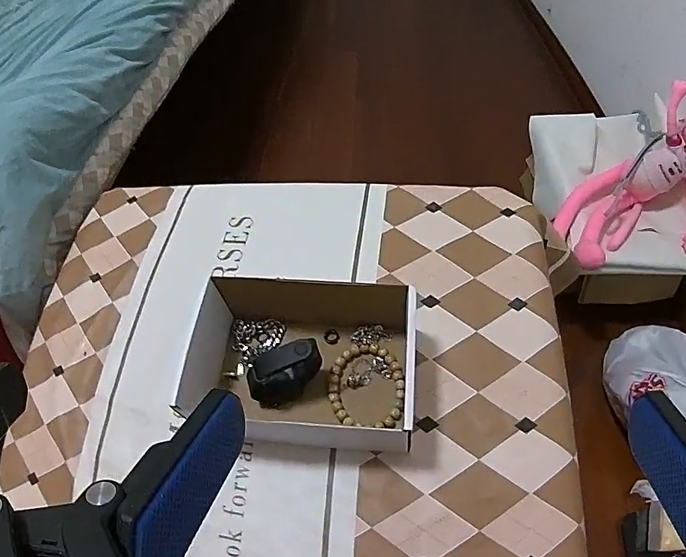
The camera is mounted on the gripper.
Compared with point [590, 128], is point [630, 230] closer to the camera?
Yes

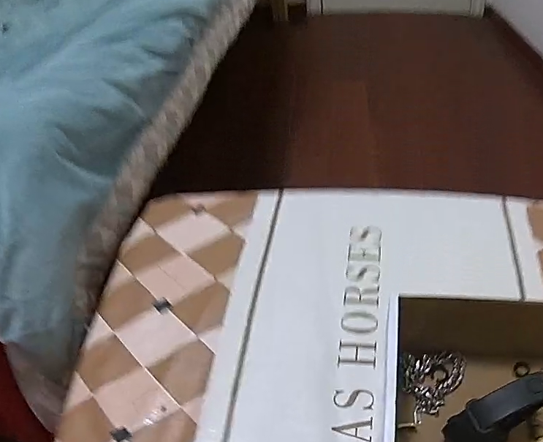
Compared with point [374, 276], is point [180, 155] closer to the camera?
No

